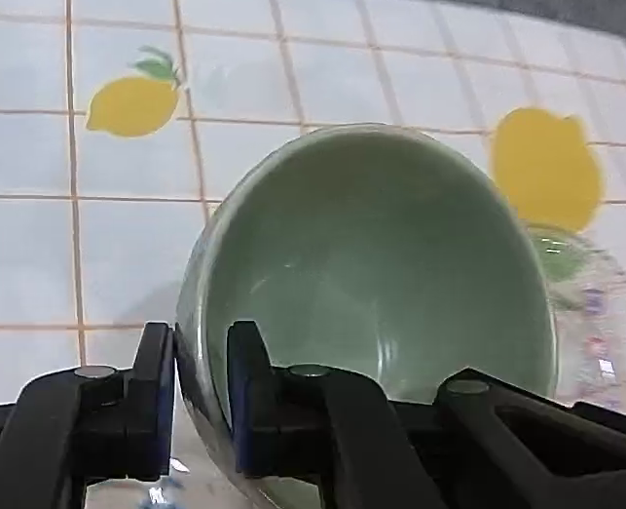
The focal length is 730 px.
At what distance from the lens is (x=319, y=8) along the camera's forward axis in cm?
34.6

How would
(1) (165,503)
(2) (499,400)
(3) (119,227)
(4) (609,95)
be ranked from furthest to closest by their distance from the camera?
(4) (609,95) > (3) (119,227) > (1) (165,503) > (2) (499,400)

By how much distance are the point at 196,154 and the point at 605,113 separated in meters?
0.259

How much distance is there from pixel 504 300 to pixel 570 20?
109.0 centimetres

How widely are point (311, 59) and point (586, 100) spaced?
182 mm

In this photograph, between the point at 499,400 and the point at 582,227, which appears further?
the point at 582,227

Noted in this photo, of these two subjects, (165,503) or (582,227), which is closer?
(165,503)

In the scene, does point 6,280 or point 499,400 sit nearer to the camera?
point 499,400

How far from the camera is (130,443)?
9.8 cm

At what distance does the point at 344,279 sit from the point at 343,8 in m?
0.193

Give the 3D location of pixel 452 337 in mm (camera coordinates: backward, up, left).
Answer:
(-210, -25, -41)

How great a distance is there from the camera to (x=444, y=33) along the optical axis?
37.6cm

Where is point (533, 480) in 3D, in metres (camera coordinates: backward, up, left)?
(-0.076, -0.025, -0.025)

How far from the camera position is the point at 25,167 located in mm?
253

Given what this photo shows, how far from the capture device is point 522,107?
377 mm

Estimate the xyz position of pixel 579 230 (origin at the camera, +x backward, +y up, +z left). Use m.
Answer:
(-0.358, 0.009, -0.138)

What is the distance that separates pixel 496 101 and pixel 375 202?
198 millimetres

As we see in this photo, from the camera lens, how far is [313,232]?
202 millimetres

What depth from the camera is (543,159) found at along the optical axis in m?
0.368

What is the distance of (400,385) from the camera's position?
0.213 metres

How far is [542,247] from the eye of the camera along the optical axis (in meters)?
0.334

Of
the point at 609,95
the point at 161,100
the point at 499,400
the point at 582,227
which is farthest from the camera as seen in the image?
the point at 609,95
